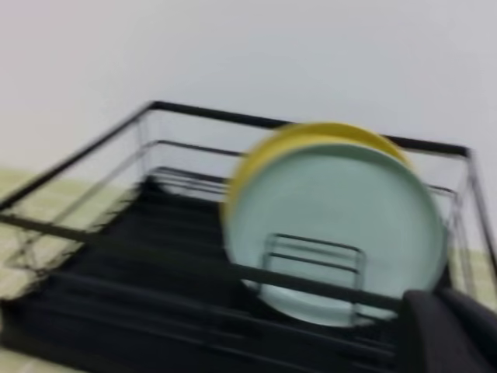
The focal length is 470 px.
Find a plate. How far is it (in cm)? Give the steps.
Position in the image: (347, 194)
Endpoints: (242, 192), (444, 236)
Size in the image = sqrt((444 - 242)^2 + (236 - 192)^2) = 207 px
Actual size ≈ 18.1 cm
Distance from the camera = focal length * actual size / size in the image = 470 * 18.1 / 207 = 41.1 cm
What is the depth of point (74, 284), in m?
0.50
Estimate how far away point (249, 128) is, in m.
0.63
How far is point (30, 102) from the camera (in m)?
0.69
